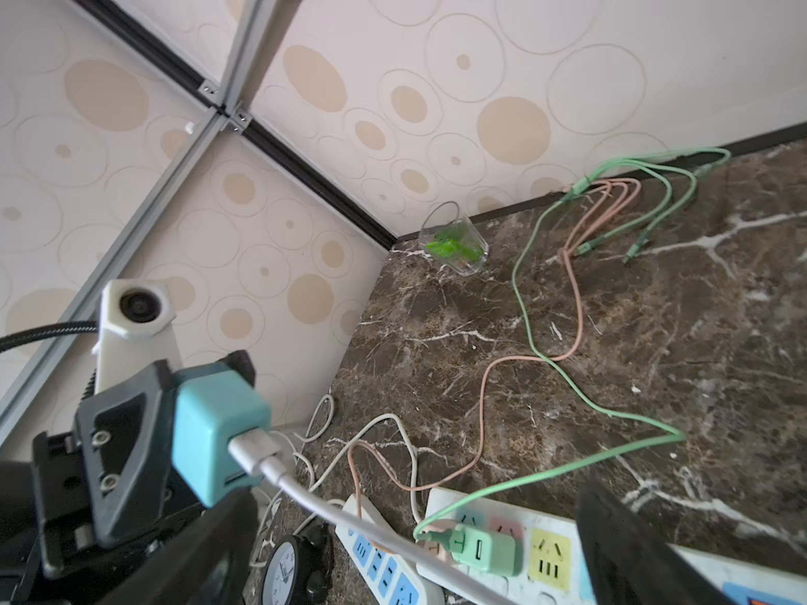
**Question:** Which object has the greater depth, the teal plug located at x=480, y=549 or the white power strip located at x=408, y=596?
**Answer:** the white power strip

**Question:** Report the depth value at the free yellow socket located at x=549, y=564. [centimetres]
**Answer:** 27.7 cm

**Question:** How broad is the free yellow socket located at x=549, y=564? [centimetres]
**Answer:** 3.3 cm

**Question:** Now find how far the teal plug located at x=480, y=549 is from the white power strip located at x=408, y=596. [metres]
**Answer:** 0.135 m

